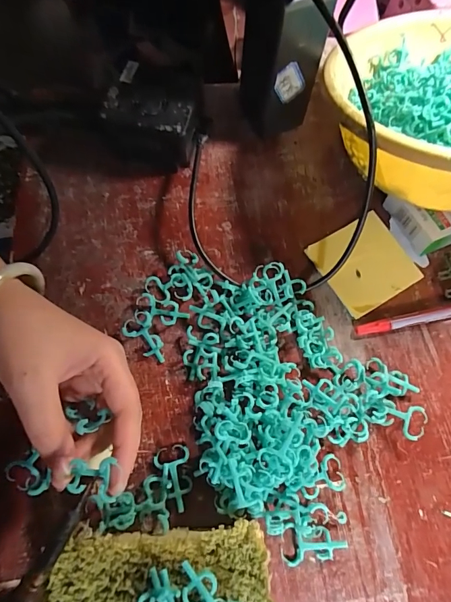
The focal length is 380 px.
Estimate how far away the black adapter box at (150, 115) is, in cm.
34.5
